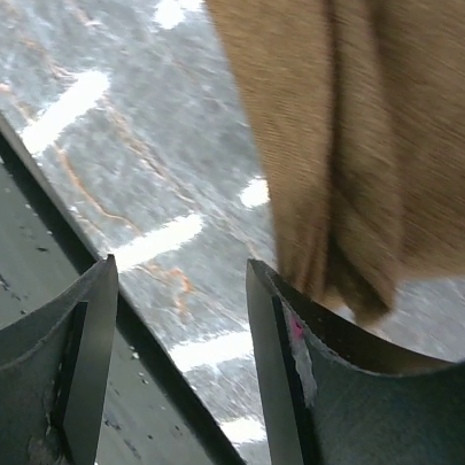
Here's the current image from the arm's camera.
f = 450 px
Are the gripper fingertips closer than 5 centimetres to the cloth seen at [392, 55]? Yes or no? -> no
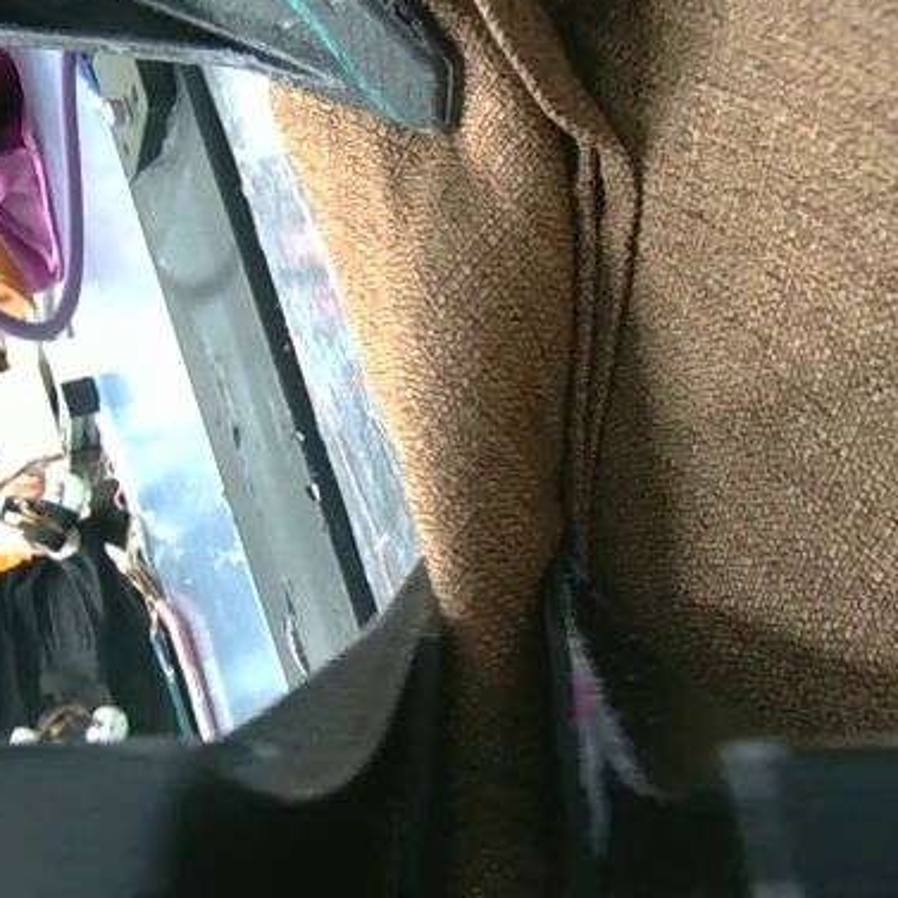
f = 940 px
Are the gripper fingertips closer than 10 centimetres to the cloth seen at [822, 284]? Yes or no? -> yes
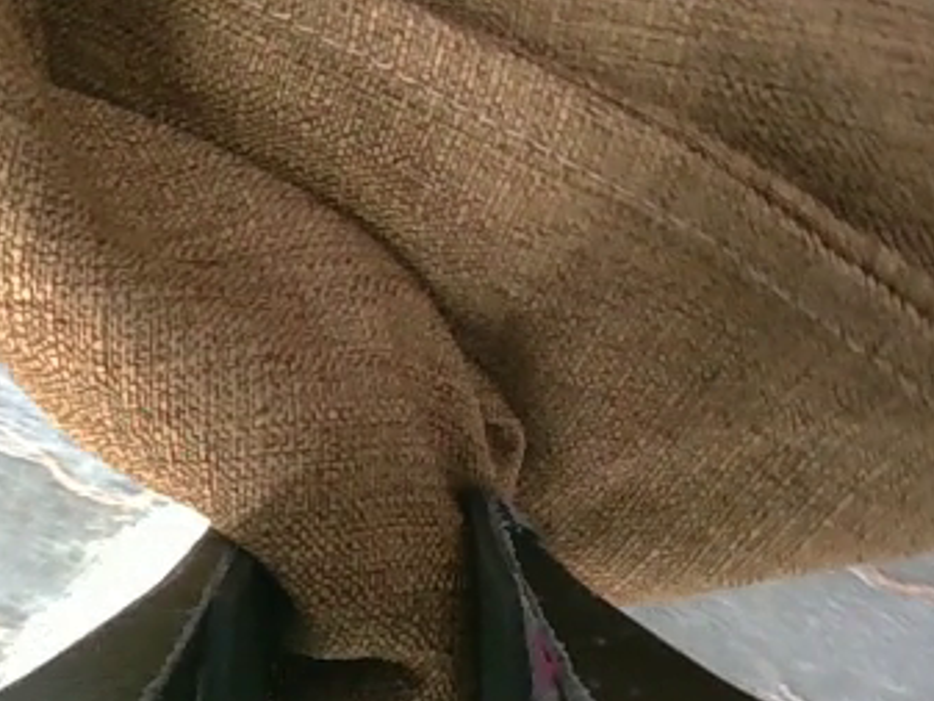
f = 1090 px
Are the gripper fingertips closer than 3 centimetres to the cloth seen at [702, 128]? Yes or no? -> no
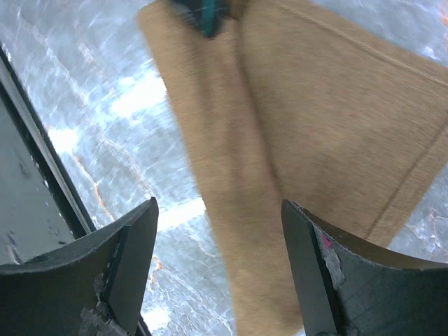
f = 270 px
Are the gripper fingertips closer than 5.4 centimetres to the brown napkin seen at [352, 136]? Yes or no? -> no
